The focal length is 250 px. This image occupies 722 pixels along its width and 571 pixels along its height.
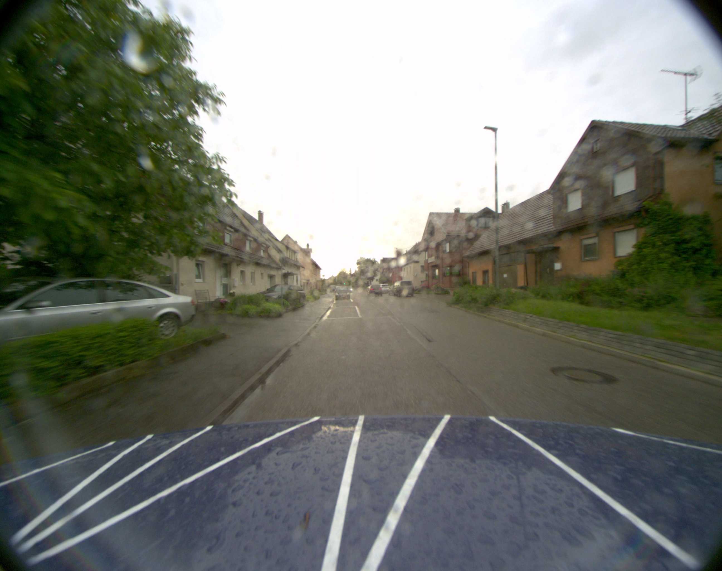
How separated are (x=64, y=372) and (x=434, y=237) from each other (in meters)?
35.2

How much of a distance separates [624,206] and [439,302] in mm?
11236

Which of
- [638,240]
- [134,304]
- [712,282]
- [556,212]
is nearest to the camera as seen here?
[134,304]

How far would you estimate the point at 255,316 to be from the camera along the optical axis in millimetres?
10988

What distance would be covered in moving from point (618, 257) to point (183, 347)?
1656 cm

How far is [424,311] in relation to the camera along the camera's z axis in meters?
14.6

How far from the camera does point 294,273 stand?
30.2m

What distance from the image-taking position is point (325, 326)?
10789 millimetres

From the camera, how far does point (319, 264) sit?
55727 mm

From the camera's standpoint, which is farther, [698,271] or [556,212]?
[556,212]

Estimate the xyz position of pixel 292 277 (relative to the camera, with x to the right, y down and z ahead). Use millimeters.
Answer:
(-7494, -1153, 27316)

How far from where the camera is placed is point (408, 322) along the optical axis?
35.6 feet

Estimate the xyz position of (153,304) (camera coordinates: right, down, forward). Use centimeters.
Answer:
(-454, 35, 552)

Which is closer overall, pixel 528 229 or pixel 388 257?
pixel 528 229

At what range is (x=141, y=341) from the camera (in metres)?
4.24

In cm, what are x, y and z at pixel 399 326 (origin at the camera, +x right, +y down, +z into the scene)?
(146, 150, 996)

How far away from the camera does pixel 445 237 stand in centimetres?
2935

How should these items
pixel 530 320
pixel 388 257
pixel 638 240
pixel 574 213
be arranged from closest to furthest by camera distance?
pixel 530 320
pixel 638 240
pixel 574 213
pixel 388 257

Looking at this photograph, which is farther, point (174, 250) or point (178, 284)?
point (178, 284)

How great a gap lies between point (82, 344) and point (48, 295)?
1.54 m

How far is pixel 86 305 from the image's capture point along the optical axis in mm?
4652

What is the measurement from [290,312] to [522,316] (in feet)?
36.7

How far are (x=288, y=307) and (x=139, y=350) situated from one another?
10.5 meters
